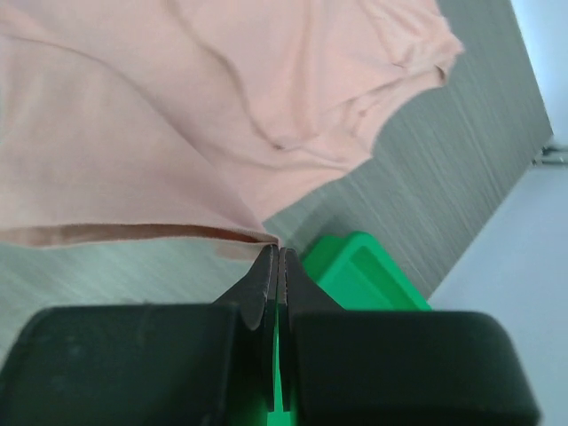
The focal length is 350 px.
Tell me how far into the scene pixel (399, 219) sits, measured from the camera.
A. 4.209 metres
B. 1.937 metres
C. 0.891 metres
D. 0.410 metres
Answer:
D. 0.410 metres
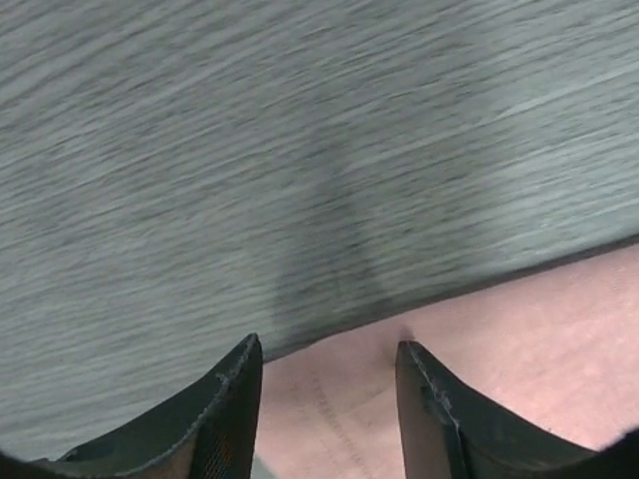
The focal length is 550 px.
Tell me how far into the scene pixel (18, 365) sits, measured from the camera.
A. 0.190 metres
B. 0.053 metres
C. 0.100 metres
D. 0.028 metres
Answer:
A. 0.190 metres
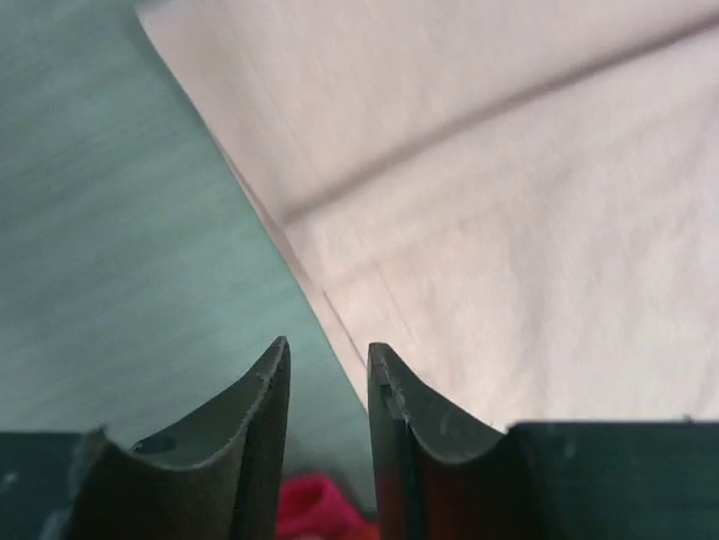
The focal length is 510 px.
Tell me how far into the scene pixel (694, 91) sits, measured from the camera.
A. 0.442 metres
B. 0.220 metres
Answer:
B. 0.220 metres
